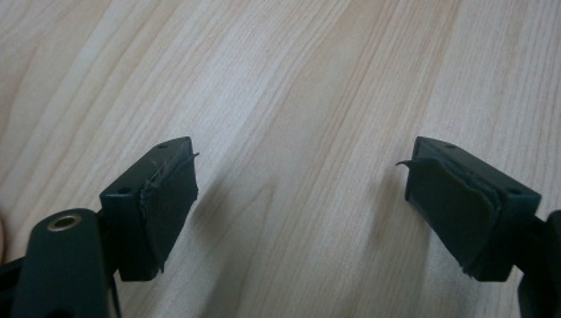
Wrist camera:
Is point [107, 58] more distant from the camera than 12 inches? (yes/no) no
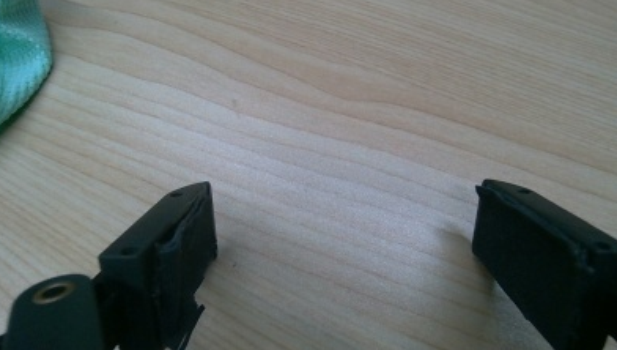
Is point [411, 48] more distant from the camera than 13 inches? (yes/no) no
